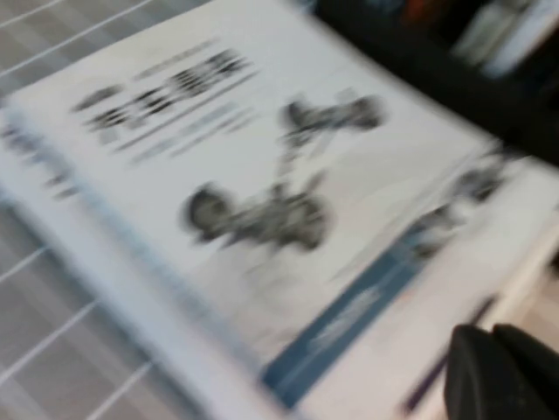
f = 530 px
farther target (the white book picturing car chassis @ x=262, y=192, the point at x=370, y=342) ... the white book picturing car chassis @ x=262, y=192
